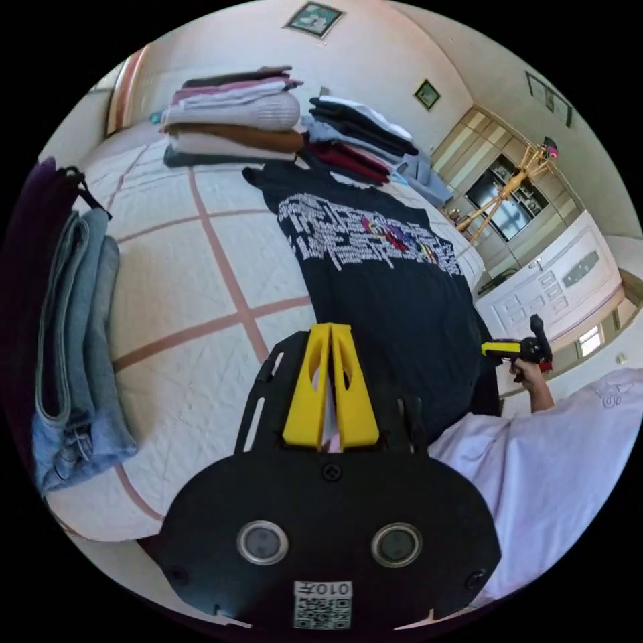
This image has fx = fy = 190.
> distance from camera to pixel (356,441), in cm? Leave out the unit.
6.1
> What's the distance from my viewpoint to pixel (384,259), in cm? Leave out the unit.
34.9
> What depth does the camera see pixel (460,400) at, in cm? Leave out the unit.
30.9
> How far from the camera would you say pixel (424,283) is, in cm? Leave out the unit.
37.9
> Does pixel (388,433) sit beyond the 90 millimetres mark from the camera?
No
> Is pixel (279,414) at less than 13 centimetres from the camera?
Yes
